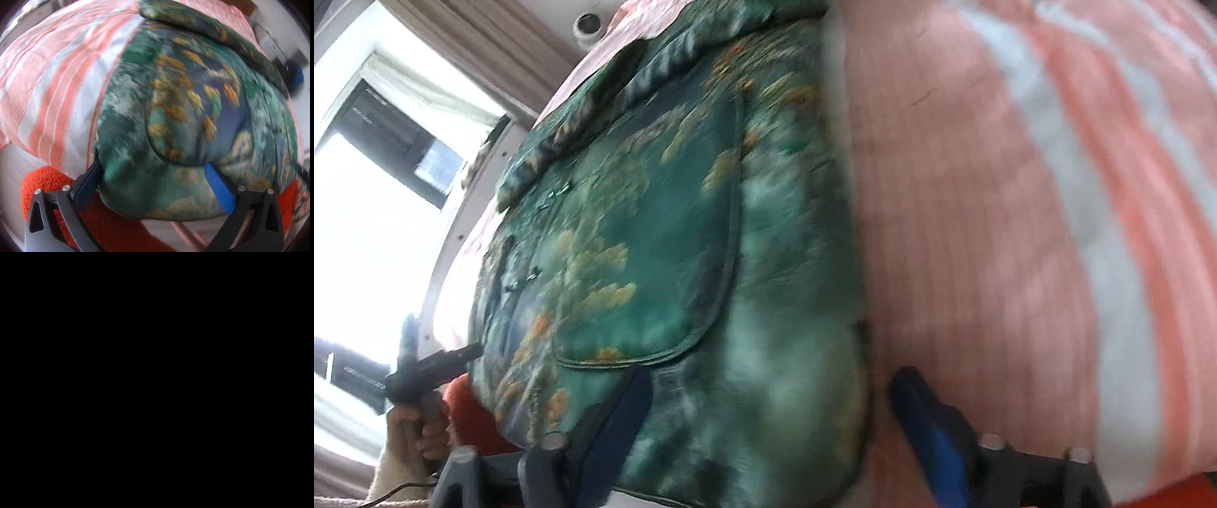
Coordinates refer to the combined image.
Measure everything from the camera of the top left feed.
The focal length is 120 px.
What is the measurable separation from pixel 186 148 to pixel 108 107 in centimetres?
6.3

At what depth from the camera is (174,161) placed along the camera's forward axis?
8.2 centimetres

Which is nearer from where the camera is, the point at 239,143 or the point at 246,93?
the point at 239,143

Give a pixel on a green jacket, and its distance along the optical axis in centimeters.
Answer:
[183, 116], 9.1 centimeters

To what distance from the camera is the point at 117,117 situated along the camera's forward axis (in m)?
0.077

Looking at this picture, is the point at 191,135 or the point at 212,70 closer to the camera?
the point at 191,135

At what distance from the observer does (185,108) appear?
0.304ft

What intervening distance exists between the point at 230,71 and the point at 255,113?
2.66 inches

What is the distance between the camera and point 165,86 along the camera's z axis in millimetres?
92

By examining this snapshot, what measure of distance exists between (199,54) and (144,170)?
0.454 feet

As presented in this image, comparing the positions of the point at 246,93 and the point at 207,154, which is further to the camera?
the point at 246,93

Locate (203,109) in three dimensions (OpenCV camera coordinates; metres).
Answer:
(0.043, -0.017, 0.097)

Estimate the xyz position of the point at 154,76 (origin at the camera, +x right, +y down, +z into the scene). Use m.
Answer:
(0.001, -0.042, 0.092)

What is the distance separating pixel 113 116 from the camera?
0.077 metres

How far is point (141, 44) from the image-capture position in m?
0.103

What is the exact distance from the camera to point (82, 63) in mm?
112

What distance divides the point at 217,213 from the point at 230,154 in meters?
0.056

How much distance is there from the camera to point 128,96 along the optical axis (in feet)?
0.268
